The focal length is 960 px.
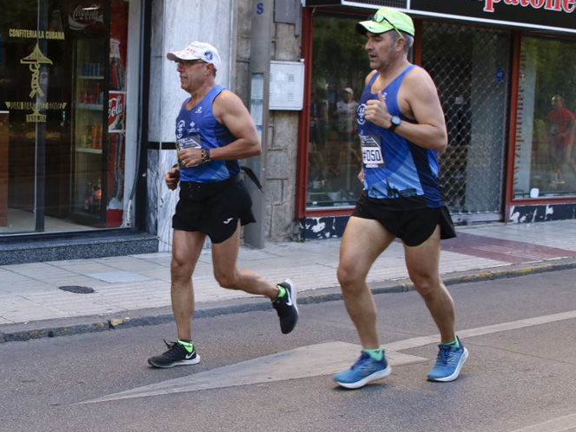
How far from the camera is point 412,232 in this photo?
17.0 ft

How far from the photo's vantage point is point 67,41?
10077 mm

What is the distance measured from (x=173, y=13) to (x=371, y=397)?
599 centimetres

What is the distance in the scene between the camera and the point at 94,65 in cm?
1028

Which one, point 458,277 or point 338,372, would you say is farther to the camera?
point 458,277

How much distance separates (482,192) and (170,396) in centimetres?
930

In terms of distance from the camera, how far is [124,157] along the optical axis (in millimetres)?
10497

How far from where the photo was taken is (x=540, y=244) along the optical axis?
466 inches

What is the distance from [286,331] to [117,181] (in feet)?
15.8

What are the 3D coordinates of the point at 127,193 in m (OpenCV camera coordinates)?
(-1.75, -0.24, 10.51)

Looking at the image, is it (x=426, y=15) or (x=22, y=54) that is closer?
(x=22, y=54)

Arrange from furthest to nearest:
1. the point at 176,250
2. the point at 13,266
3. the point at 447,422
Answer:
the point at 13,266 → the point at 176,250 → the point at 447,422

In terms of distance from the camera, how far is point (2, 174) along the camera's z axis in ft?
32.4

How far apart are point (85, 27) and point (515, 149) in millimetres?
6675

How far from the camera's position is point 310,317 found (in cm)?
757

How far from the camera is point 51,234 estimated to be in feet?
32.5

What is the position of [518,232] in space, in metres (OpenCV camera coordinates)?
(3.14, 0.23, 12.97)

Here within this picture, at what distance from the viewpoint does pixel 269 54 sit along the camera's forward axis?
34.2 feet

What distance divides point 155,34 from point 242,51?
3.40ft

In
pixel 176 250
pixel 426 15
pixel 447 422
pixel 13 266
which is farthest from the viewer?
pixel 426 15

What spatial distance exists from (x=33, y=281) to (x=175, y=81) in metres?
2.85

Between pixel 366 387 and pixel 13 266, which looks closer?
pixel 366 387

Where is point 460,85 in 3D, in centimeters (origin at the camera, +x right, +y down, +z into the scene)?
(240, -182, 1324)
